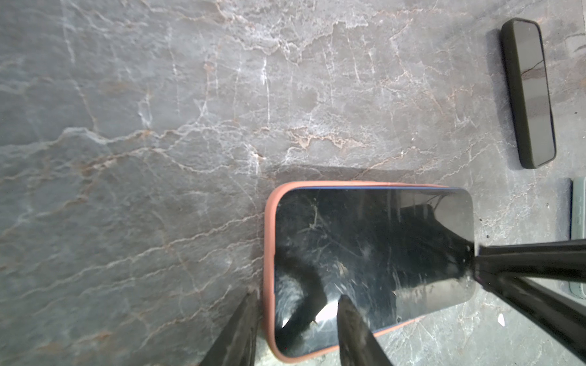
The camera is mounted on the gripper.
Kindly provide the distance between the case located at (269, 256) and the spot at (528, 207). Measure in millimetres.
306
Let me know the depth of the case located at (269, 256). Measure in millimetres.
93
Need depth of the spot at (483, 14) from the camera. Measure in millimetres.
218
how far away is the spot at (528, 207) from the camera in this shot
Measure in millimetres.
239
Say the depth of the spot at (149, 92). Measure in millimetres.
86
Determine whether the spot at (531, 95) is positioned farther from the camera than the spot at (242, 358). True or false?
true
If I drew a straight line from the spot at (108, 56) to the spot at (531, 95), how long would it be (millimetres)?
363
